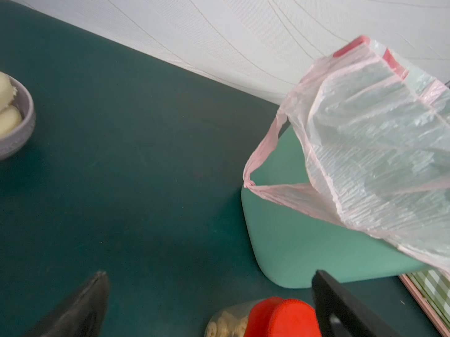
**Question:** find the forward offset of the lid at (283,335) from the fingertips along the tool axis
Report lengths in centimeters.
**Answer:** 1.9 cm

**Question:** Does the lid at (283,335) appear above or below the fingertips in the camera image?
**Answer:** Below

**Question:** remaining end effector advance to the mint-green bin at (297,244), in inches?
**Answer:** 4.6 in

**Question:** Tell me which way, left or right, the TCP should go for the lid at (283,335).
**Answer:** Right

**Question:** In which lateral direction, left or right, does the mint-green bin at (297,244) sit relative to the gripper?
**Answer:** Right

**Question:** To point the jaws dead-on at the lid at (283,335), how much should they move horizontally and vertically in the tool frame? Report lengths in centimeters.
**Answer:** Right by 5.3 cm; down by 7.8 cm

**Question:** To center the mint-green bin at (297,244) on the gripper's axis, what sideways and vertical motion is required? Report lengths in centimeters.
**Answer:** Right by 10.4 cm; down by 9.7 cm

